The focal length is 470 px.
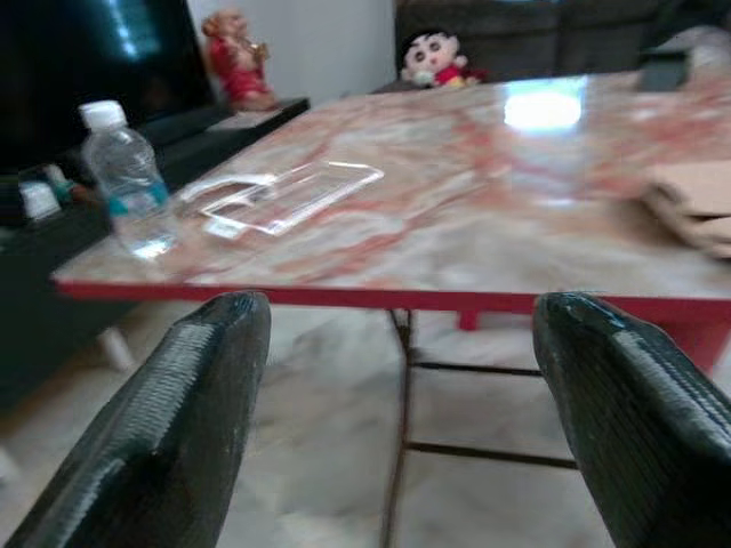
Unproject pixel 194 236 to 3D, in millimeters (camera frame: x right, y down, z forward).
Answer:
(-168, -33, 446)

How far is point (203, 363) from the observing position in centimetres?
6.7

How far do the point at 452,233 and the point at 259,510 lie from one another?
835 mm

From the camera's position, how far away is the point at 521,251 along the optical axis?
1.138ft

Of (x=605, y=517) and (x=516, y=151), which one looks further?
(x=516, y=151)

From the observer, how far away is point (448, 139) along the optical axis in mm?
641

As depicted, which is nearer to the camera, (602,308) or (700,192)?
(602,308)

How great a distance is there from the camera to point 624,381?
0.067 meters

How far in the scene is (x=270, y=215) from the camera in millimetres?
469

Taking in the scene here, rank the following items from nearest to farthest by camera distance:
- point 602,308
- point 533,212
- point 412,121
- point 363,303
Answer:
point 602,308
point 363,303
point 533,212
point 412,121

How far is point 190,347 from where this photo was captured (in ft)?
0.226

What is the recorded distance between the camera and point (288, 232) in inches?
16.89

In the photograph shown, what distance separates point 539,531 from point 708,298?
0.748m

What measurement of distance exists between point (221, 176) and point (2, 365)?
2.333 feet

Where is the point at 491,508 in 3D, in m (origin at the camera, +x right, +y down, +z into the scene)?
(0.238, 0.465, 0.905)

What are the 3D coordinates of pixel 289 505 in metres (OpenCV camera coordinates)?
(-0.168, 0.488, 0.964)

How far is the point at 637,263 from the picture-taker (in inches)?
12.40

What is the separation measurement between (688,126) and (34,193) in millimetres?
1240

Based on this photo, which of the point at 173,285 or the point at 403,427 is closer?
the point at 173,285

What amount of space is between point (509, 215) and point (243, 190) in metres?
0.291

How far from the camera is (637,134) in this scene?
567 mm

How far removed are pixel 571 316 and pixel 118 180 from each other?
408mm

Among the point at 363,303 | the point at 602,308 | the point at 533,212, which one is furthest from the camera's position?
the point at 533,212
